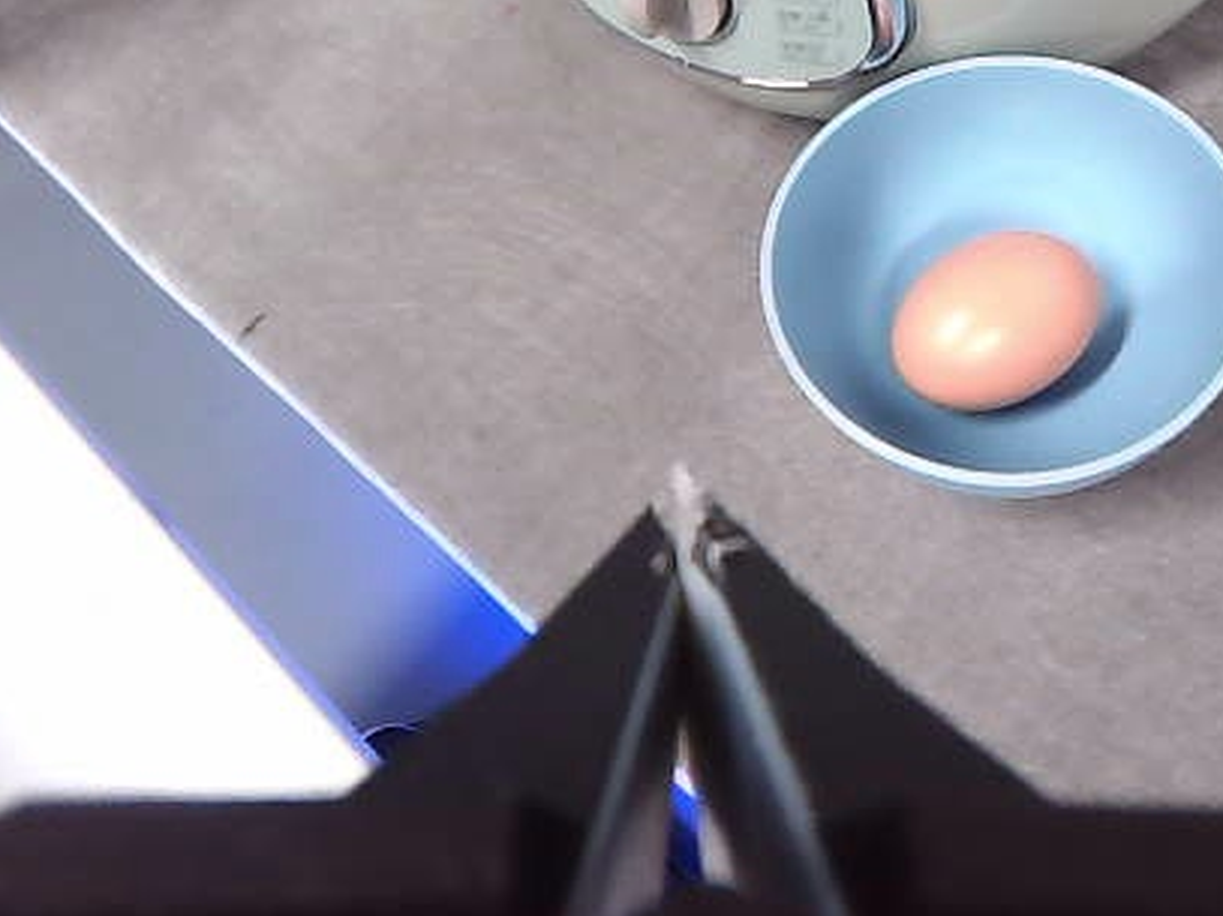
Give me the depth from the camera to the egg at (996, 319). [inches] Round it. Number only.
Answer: 13
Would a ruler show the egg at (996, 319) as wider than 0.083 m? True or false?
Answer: False.
